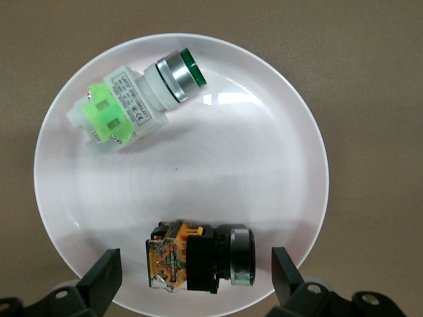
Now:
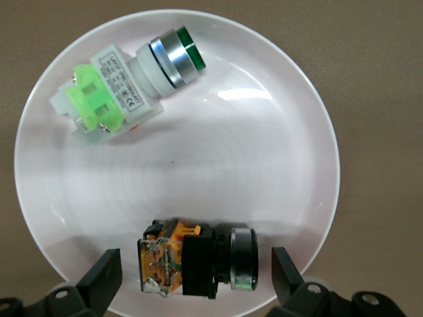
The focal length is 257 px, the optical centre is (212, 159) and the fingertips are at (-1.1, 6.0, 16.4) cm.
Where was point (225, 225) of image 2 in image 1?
[225, 226]
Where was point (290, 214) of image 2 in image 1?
[285, 215]
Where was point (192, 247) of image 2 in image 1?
[195, 247]
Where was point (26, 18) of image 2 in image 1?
[43, 40]
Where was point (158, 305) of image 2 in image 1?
[165, 300]
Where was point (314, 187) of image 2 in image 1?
[307, 190]
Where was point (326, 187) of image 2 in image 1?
[317, 190]
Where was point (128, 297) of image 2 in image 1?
[137, 293]
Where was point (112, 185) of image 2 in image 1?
[121, 190]
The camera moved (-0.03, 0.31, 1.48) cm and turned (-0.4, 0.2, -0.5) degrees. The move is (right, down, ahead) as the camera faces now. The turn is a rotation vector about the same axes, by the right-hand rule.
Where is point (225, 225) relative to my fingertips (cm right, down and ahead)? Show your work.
Match in image 1: (225, 226)
Lens distortion: small
Corrected for the turn = (225, 226) rotated by (0.4, -0.2, 0.5) degrees = (224, 224)
Parallax in x = 224 - 225 = -1 px, too small to triangulate
Depth by eye ≈ 16.7 cm
Right of the camera = (x - centre x) * depth / focal length = (225 - 212) * 16.7 / 257 = 0.8 cm
Down from the camera = (y - centre y) * depth / focal length = (225 - 159) * 16.7 / 257 = 4.3 cm
From the fingertips = (right, down, depth) - fingertips = (0.8, 4.3, 16.7) - (-1.1, 6.0, 16.4) = (1.9, -1.7, 0.3) cm
Between the fingers? maybe
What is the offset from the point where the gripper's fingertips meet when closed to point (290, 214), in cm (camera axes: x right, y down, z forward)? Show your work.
Match in image 1: (285, 215)
Lens distortion: small
Corrected for the turn = (285, 215) rotated by (0.4, -0.2, 0.5) degrees = (283, 214)
Parallax in x = 283 - 290 = -7 px, too small to triangulate
Depth by eye ≈ 16.2 cm
Right of the camera = (x - centre x) * depth / focal length = (290 - 212) * 16.2 / 257 = 4.9 cm
Down from the camera = (y - centre y) * depth / focal length = (214 - 159) * 16.2 / 257 = 3.5 cm
From the fingertips = (right, down, depth) - fingertips = (4.9, 3.5, 16.2) - (-1.1, 6.0, 16.4) = (6.0, -2.5, -0.2) cm
Between the fingers? no
